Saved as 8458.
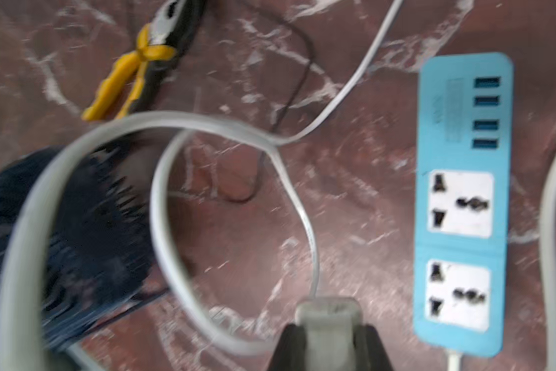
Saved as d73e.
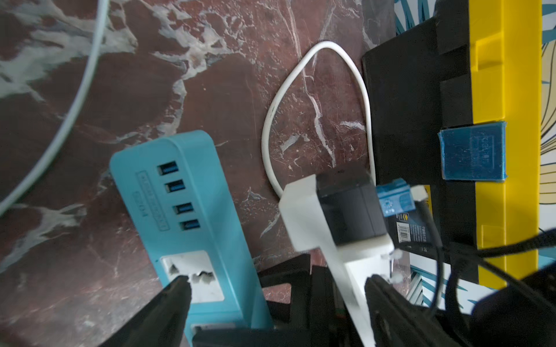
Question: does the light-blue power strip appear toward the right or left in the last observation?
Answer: left

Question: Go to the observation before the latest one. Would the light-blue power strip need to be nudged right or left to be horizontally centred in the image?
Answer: left

